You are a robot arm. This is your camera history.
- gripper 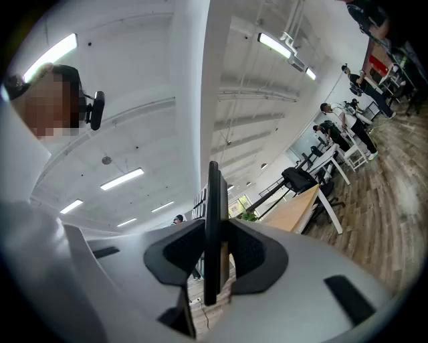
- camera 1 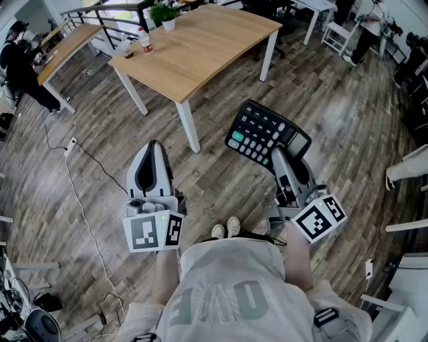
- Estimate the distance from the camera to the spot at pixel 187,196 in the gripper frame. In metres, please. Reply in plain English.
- Looks like 6.28 m.
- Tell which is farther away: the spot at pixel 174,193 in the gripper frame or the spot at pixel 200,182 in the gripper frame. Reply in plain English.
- Probably the spot at pixel 174,193 in the gripper frame.
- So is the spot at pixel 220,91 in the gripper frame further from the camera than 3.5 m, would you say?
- Nope
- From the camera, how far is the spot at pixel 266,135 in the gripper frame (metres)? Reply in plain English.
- 6.32 m.
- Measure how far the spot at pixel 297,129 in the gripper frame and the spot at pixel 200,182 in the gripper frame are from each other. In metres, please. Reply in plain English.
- About 6.56 m.
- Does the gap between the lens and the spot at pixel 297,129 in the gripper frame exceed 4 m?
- Yep
